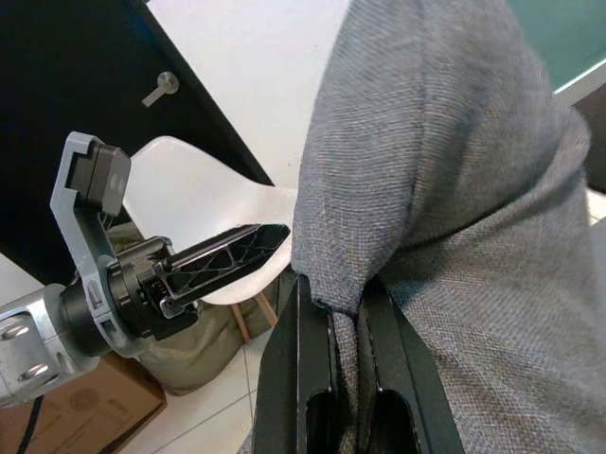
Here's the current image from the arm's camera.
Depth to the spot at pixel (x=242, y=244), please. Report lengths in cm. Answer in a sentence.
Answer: From the viewpoint of this photo, the spot at pixel (x=242, y=244) is 22.9 cm away.
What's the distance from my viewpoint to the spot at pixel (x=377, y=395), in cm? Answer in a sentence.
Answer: The depth of the spot at pixel (x=377, y=395) is 6.9 cm.
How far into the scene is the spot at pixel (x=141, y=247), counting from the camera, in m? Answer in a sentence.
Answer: The camera is separated from the spot at pixel (x=141, y=247) by 0.234 m.
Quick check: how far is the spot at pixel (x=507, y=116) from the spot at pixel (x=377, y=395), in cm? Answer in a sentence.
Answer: The spot at pixel (x=507, y=116) and the spot at pixel (x=377, y=395) are 7.6 cm apart.
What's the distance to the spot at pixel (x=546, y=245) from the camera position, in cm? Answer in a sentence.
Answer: From the lens, the spot at pixel (x=546, y=245) is about 11.4 cm away.
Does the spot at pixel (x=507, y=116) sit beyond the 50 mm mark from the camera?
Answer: Yep
